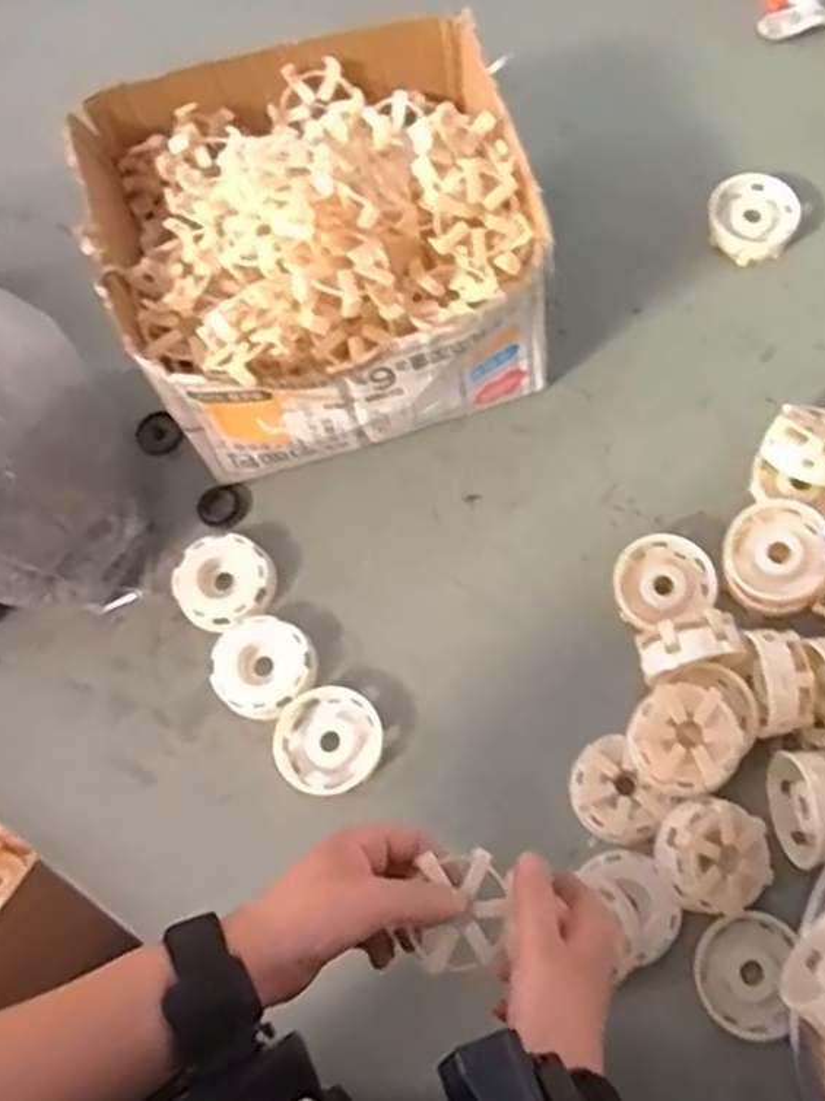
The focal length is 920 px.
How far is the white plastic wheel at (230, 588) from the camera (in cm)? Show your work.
Edge pixels: (170, 582), (277, 582)
Physical size ≈ 7.5 cm
Size in the image = 277 - 170 = 107 px
Depth = focal length · physical size / size in the image = 920 · 7.5 / 107 = 64.5 cm
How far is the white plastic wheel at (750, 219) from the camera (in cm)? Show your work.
Edge pixels: (707, 217), (803, 217)
Physical size ≈ 7.8 cm
Size in the image = 803 - 707 = 96 px
Depth = focal length · physical size / size in the image = 920 · 7.8 / 96 = 74.8 cm
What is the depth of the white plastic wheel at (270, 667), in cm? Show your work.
Edge pixels: (211, 667), (319, 667)
Physical size ≈ 7.4 cm
Size in the image = 319 - 211 = 108 px
Depth = focal length · physical size / size in the image = 920 · 7.4 / 108 = 63.0 cm
